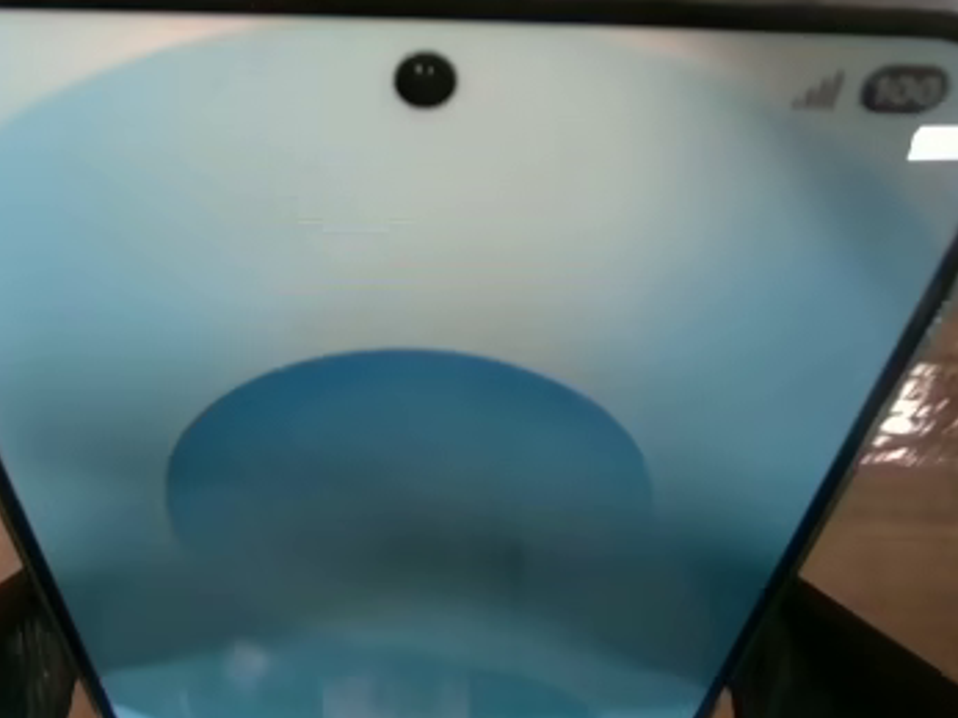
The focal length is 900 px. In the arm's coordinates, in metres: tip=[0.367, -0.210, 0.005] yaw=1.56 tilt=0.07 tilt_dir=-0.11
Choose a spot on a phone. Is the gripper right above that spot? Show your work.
Phone: pixel (426, 252)
Going straight down, the gripper lands at: (404, 609)
Offset right in the picture ≈ 0.001 m
Offset up in the picture ≈ 0.049 m
Picture right, in the arm's axes = (cos(yaw), sin(yaw)) = (cos(1.56), sin(1.56)) = (0.011, 1.000)
Picture up, in the arm's axes = (-sin(yaw), cos(yaw)) = (-1.000, 0.011)
Move = offset right · picture right + offset up · picture up = 0.001 · (0.011, 1.000) + 0.049 · (-1.000, 0.011) = (-0.049, 0.002) m
New position = tip + move = (0.367, -0.210) + (-0.049, 0.002) = (0.318, -0.208) m
Distance to move = √((-0.049)² + 0.002²) = 0.049 m
Lined up (within 0.02 m)? 0.049 ≥ 0.02, so no
